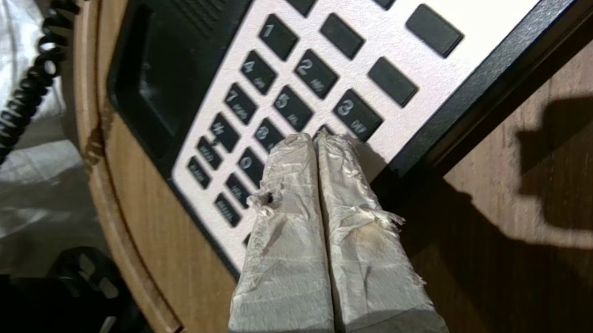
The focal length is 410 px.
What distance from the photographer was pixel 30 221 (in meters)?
0.489

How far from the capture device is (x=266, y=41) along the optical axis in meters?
0.143

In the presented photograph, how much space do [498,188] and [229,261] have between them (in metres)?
0.109

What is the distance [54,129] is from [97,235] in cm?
15.6

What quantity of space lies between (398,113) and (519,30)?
0.036 meters

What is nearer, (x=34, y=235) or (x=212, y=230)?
(x=212, y=230)

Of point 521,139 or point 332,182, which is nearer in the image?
point 332,182

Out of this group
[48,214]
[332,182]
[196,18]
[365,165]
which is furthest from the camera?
[48,214]

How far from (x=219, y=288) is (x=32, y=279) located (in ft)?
1.082

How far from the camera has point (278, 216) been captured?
93 millimetres

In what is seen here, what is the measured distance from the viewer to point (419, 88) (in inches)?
4.54

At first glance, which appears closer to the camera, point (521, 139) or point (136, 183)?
point (521, 139)

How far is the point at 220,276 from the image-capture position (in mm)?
226

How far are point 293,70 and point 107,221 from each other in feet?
0.674

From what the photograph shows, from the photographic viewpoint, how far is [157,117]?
214mm

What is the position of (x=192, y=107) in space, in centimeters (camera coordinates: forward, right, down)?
(17.5, -4.5, -2.5)

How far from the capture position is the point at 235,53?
6.06 inches

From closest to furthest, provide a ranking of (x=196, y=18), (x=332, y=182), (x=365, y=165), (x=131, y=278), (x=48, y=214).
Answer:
(x=332, y=182) → (x=365, y=165) → (x=196, y=18) → (x=131, y=278) → (x=48, y=214)

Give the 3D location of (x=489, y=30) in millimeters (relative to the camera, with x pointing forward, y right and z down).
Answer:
(103, 47, -33)

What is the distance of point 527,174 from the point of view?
143mm

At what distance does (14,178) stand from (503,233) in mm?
492

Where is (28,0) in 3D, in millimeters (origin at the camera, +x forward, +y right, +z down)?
(359, -243, -150)

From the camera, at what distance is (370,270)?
0.081 meters
